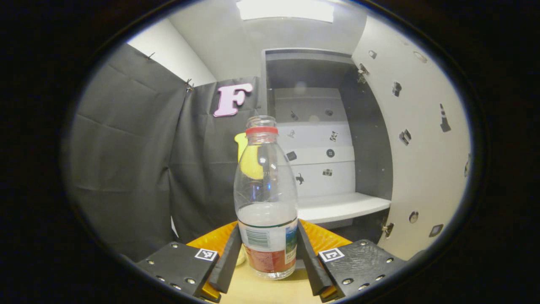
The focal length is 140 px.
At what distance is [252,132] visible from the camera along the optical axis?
122 millimetres

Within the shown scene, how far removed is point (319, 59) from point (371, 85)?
0.228 m

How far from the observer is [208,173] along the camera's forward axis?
29.81 inches

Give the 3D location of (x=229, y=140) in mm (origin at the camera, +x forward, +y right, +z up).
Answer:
(811, -254, 92)

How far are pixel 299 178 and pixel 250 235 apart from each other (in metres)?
0.498

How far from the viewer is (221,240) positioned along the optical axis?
93 millimetres

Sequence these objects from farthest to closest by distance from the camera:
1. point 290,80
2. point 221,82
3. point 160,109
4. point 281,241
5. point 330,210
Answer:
point 221,82 > point 160,109 > point 290,80 > point 330,210 > point 281,241

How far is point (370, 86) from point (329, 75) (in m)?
0.254

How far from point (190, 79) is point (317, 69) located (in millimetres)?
1241

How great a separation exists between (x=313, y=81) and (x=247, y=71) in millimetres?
2034

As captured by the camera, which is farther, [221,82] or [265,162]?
[221,82]

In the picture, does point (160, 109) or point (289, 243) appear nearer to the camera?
point (289, 243)

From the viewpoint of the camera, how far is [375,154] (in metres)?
0.371

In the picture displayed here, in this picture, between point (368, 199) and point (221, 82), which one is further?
point (221, 82)

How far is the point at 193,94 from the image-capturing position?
936 millimetres

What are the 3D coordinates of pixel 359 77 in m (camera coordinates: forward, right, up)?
(0.359, 0.356, 0.343)

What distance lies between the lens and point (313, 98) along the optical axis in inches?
25.28

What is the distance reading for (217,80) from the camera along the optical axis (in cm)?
222.4

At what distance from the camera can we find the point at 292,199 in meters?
0.111

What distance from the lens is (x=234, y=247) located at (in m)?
0.092

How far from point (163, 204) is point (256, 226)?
909 mm

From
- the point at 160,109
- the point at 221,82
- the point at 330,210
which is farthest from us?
the point at 221,82

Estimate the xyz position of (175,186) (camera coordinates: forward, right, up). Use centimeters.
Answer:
(72.4, -64.5, -25.7)
